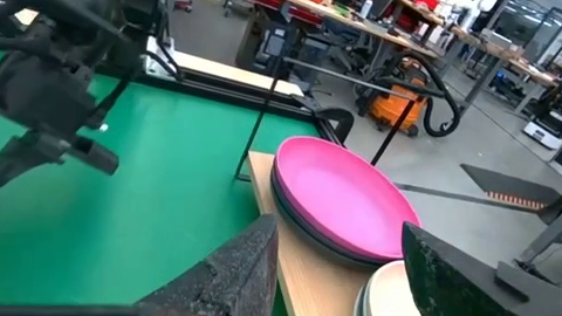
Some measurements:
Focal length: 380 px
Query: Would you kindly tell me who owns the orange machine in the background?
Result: Can't tell from the photo
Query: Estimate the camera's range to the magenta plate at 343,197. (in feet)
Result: 1.5 ft
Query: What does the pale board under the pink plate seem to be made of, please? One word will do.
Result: Wood
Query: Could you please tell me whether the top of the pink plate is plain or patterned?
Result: Plain, solid pink
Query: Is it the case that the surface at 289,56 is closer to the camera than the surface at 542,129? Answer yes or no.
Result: Yes
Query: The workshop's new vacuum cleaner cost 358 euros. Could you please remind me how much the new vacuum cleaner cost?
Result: 358 euros
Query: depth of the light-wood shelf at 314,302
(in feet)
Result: 1.1 ft
